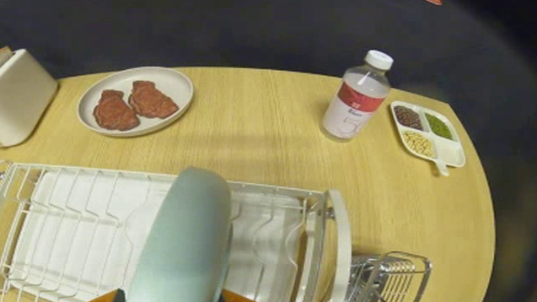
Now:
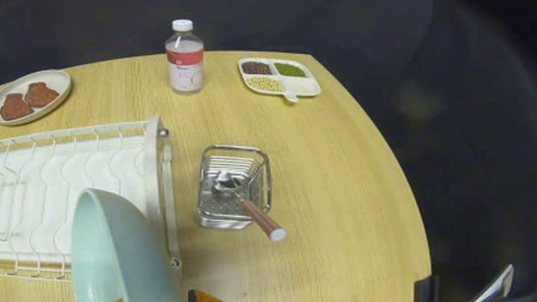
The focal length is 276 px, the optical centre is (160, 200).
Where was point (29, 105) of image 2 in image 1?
[134, 112]
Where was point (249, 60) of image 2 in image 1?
[400, 104]
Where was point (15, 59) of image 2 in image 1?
[117, 45]
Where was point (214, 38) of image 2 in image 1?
hidden
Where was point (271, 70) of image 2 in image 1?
[422, 123]
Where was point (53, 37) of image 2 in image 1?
[170, 27]
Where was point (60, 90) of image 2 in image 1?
[178, 101]
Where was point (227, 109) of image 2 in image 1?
[379, 169]
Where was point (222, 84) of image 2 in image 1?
[374, 133]
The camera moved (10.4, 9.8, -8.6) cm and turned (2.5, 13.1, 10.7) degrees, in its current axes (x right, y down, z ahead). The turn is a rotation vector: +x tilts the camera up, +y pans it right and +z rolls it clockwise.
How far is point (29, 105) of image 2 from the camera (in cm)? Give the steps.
Same point in image 1: (134, 112)
Lens distortion: too large to triangulate
Depth ~ 47.8 cm
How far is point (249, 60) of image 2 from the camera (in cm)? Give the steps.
Same point in image 1: (400, 104)
Lens distortion: too large to triangulate
Depth ~ 47.7 cm
